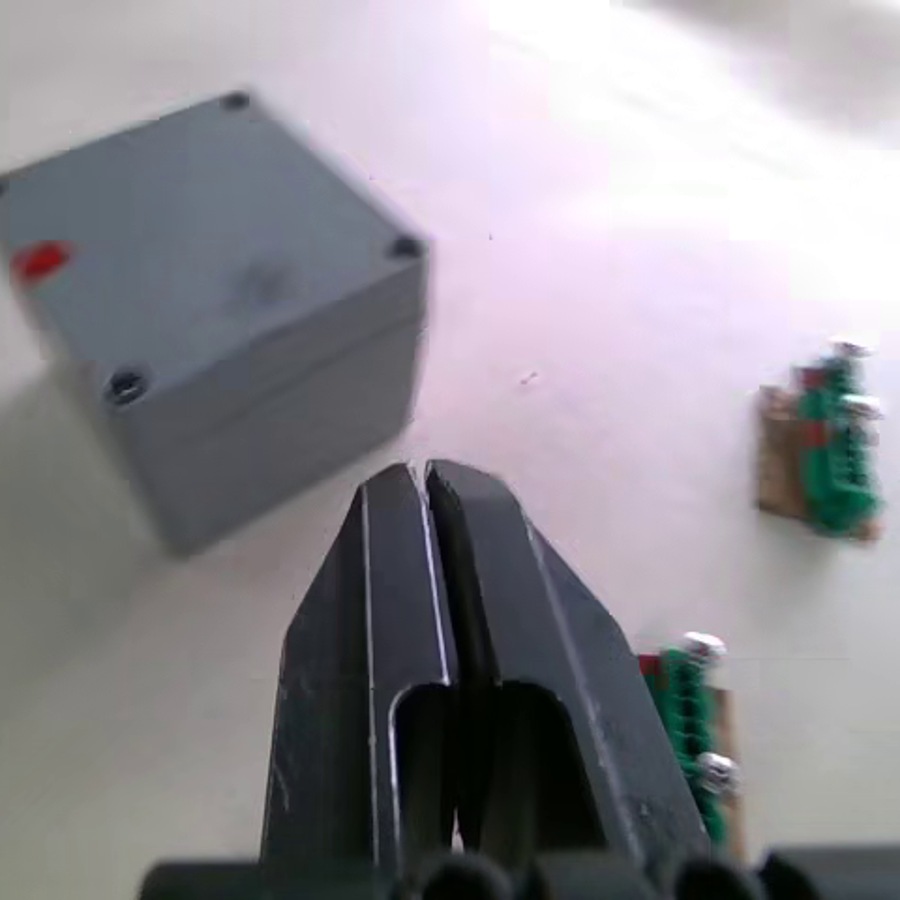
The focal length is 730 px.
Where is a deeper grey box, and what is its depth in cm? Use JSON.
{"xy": [225, 300], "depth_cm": 13.9}
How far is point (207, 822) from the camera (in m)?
0.136
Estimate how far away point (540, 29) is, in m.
0.322
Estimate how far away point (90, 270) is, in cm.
14.5
